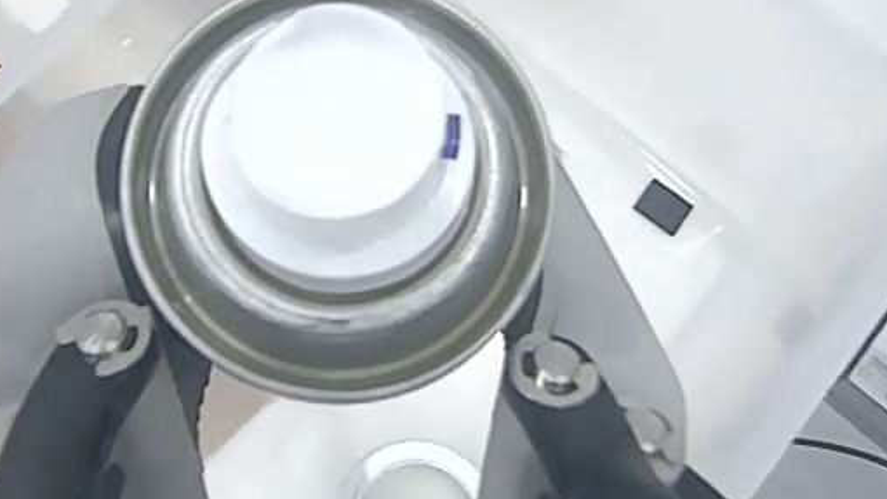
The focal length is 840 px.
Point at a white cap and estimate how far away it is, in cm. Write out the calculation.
Position in the image: (338, 146)
Edges: (244, 57), (437, 250)
Apparent span = sqrt((437 - 244)^2 + (250 - 57)^2) = 273 px
True span: about 2.9 cm
Depth = focal length * true span / apparent span = 840 * 2.9 / 273 = 8.9 cm
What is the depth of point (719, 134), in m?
0.27
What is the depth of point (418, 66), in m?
0.09
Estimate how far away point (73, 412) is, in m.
0.09
